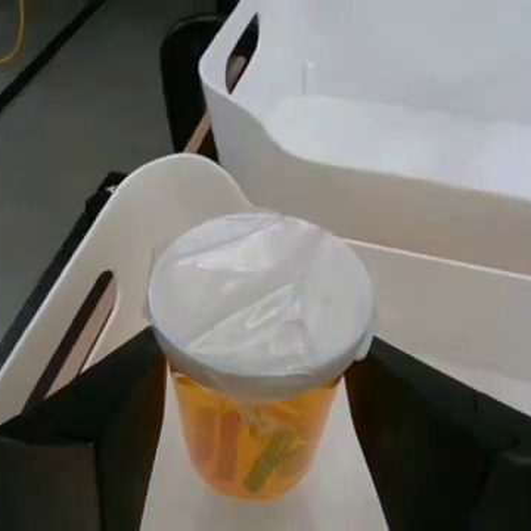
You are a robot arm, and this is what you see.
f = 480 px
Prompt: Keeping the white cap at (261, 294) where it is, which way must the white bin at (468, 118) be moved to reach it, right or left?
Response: Left

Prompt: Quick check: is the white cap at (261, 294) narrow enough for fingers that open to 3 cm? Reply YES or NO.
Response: NO

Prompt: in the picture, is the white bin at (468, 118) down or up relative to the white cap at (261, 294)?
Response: Up

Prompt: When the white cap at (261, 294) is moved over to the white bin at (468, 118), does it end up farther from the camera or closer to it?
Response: Farther

